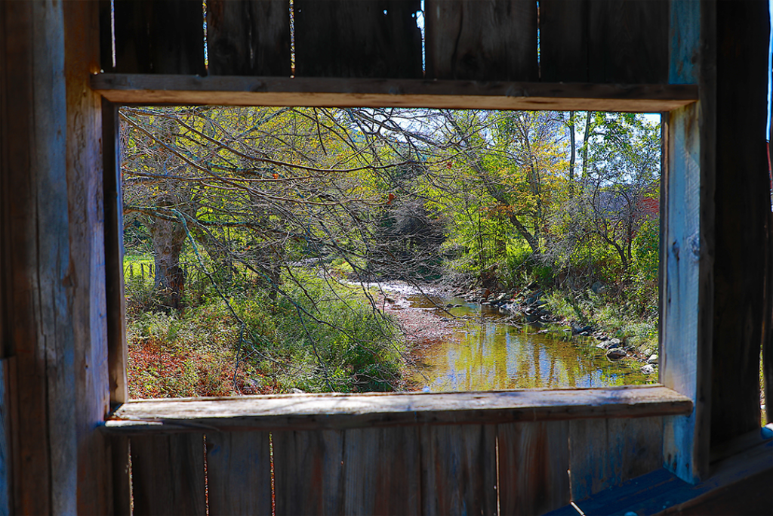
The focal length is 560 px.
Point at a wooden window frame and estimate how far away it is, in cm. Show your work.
Position in the image: (476, 403)
Endpoints: (109, 240), (703, 291)
Apparent span = sqrt((703 - 109)^2 + (291 - 240)^2) = 596 px
Real span ≈ 121.8 cm
Distance from the camera = focal length * real span / apparent span = 560 * 121.8 / 596 = 114.4 cm
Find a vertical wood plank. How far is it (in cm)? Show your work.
Position in the image: (688, 289)
Endpoints: (685, 478), (688, 106)
Apparent span = sqrt((688 - 685)^2 + (478 - 106)^2) = 372 px
Real span ≈ 77.8 cm
Distance from the camera = focal length * real span / apparent span = 560 * 77.8 / 372 = 117.1 cm
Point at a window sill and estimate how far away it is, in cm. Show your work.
Position in the image: (390, 409)
Endpoints: (107, 418), (691, 404)
Apparent span = sqrt((691 - 107)^2 + (418 - 404)^2) = 584 px
Real span ≈ 119.3 cm
Distance from the camera = focal length * real span / apparent span = 560 * 119.3 / 584 = 114.4 cm
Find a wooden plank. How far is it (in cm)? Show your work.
Position in the image: (388, 92)
Endpoints: (91, 83), (694, 97)
Apparent span = sqrt((694 - 91)^2 + (97 - 83)^2) = 603 px
Real span ≈ 119.0 cm
Distance from the camera = focal length * real span / apparent span = 560 * 119.0 / 603 = 110.5 cm
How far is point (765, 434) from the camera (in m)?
1.221
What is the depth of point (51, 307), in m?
1.017
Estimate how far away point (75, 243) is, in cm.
103.0
